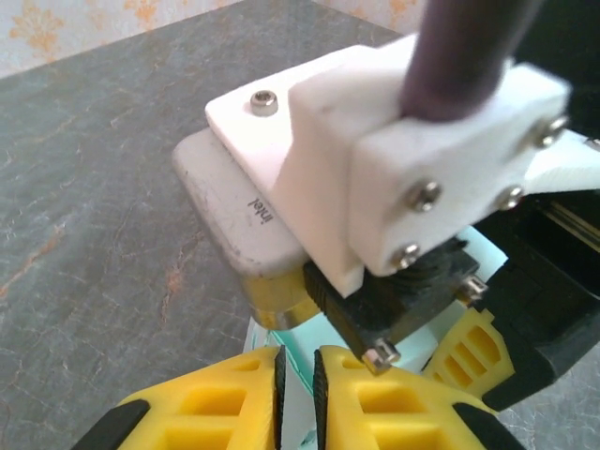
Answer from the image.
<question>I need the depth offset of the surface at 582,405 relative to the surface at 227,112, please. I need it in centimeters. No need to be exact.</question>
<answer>16 centimeters, approximately.</answer>
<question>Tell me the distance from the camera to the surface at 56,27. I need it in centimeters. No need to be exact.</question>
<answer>Around 43 centimeters.</answer>
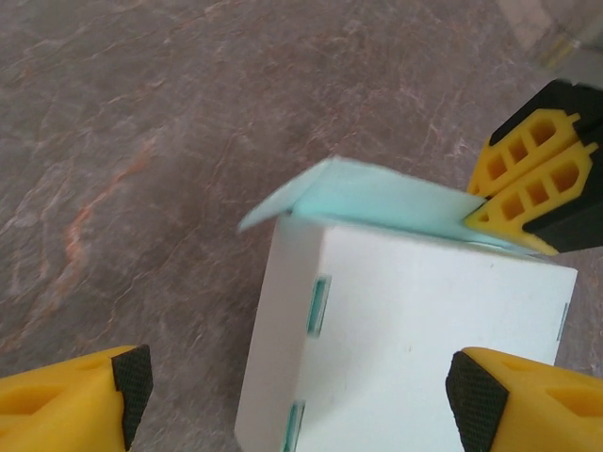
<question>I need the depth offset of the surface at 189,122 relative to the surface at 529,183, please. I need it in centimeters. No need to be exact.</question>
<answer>10 centimeters, approximately.</answer>
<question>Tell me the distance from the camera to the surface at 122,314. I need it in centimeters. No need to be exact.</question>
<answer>Around 19 centimeters.</answer>
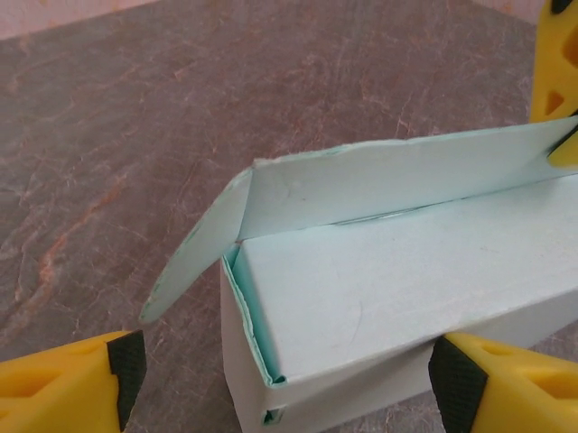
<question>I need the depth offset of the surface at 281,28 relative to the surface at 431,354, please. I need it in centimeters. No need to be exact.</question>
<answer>32 centimeters, approximately.</answer>
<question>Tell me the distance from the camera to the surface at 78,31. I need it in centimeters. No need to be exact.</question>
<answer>Around 37 centimeters.</answer>
